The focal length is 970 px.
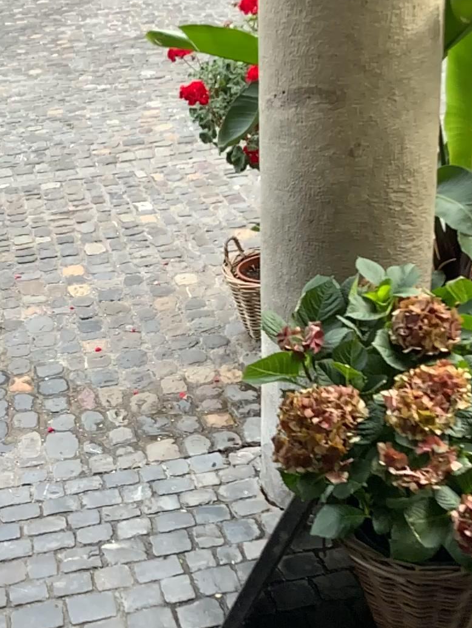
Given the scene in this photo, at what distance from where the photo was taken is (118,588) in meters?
2.17

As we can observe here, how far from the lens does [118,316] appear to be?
3.52 metres

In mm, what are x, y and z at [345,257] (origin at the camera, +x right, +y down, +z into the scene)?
(231, -119, 2067)

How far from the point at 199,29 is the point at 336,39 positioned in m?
0.66

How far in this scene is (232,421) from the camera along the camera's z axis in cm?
286

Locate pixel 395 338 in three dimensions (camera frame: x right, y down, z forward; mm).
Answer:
(274, 44, 1673)

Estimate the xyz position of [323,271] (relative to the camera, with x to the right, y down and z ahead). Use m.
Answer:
(0.18, -0.09, 2.08)

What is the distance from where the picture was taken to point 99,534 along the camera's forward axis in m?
2.36

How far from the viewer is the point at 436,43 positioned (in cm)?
201

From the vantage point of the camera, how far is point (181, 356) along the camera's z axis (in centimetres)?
322

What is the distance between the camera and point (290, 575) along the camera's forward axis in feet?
7.06

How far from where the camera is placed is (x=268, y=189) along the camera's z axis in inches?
83.3

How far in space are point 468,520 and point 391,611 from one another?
1.51ft

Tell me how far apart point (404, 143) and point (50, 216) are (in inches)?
109

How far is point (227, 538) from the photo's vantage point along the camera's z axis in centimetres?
233
